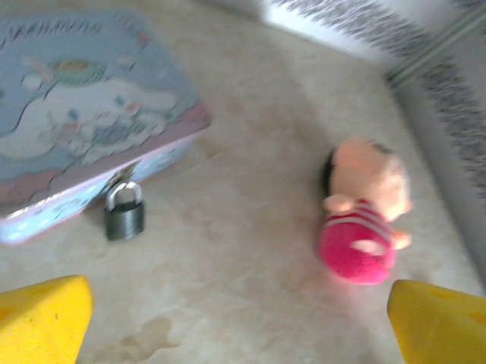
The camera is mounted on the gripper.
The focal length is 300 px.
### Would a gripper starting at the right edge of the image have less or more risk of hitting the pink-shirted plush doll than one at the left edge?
more

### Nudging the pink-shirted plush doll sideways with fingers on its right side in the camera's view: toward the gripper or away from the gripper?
toward the gripper

